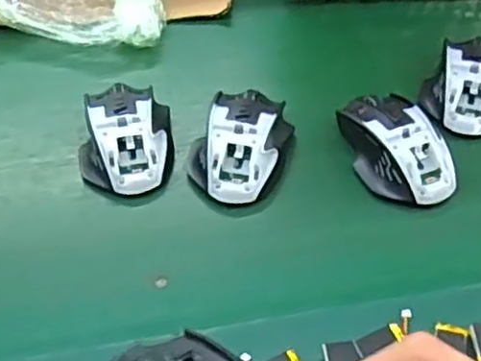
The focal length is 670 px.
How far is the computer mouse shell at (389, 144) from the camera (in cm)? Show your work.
Edge pixels: (336, 112), (454, 193)
Real span: about 11.5 cm
Apparent span = sqrt((454 - 336)^2 + (193 - 112)^2) = 143 px
Depth = focal length * real span / apparent span = 670 * 11.5 / 143 = 53.9 cm
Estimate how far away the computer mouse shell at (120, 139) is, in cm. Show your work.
Edge pixels: (125, 84), (125, 196)
Real span: about 9.2 cm
Apparent span = 196 - 84 = 112 px
Depth = focal length * real span / apparent span = 670 * 9.2 / 112 = 55.0 cm
